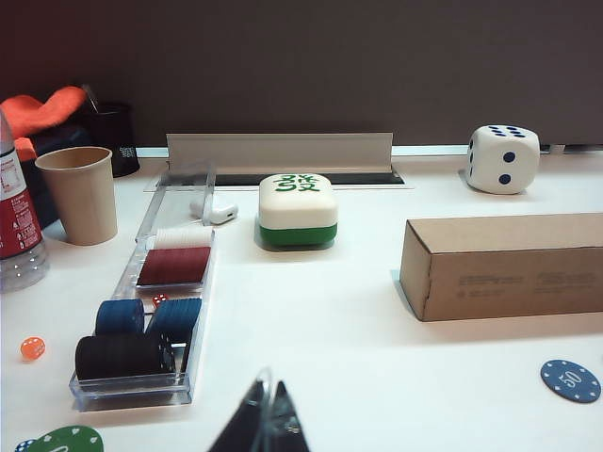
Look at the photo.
larger camera distance the surface at (348, 76) or the surface at (91, 233) = the surface at (348, 76)
the surface at (84, 324) camera range = 359 millimetres
closest between the surface at (313, 248) and the surface at (355, 140) = the surface at (313, 248)
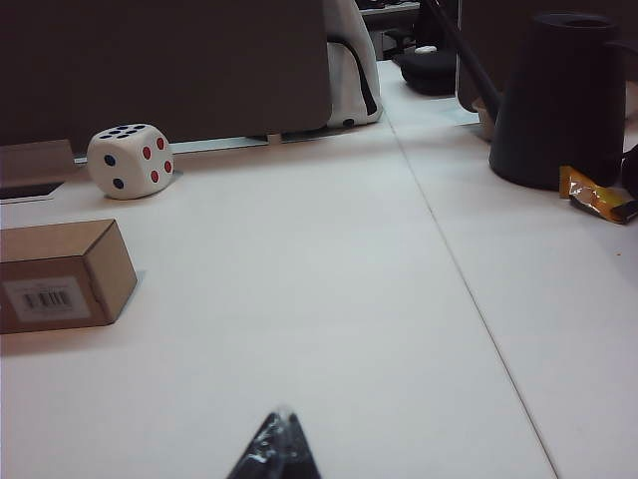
larger camera distance the surface at (201, 417) or the surface at (529, 171) = the surface at (529, 171)
the surface at (35, 75) camera range = 690 millimetres
closest between the surface at (202, 414) and the surface at (137, 352) = the surface at (202, 414)
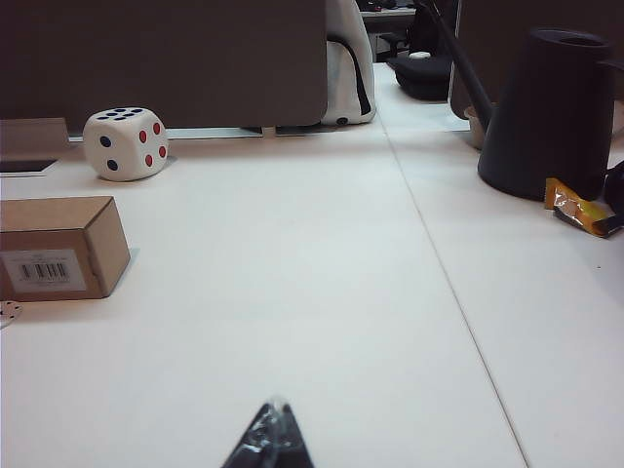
larger camera distance the surface at (273, 346) or the surface at (378, 141) = the surface at (378, 141)
the surface at (278, 389) camera range = 286 millimetres
closest between the surface at (488, 396) and the surface at (521, 151) = the surface at (488, 396)
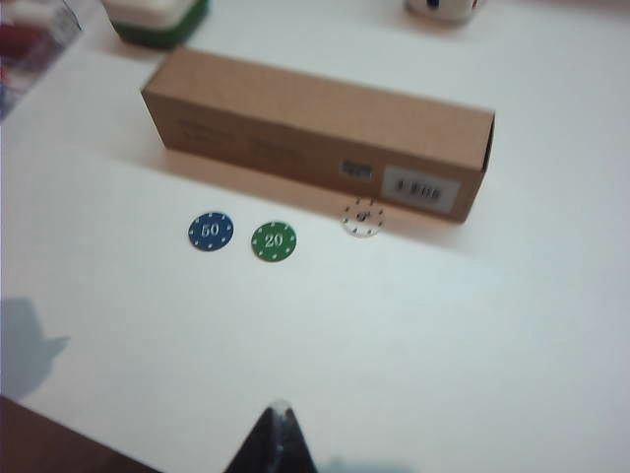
larger camera distance the surface at (177, 104) or the surface at (130, 446) = the surface at (177, 104)
the surface at (138, 428) camera range = 307 millimetres
closest between the surface at (521, 332) and the surface at (39, 249) = the surface at (521, 332)
